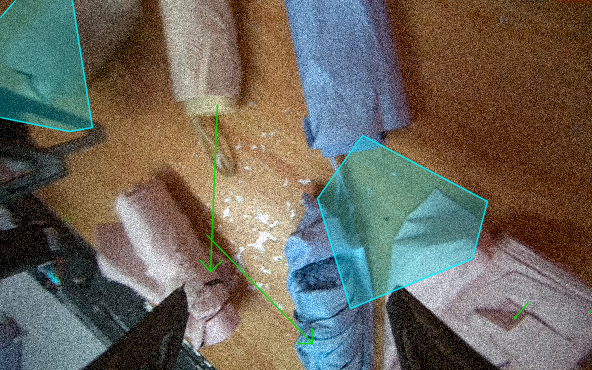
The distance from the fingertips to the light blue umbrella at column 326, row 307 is eight centimetres.
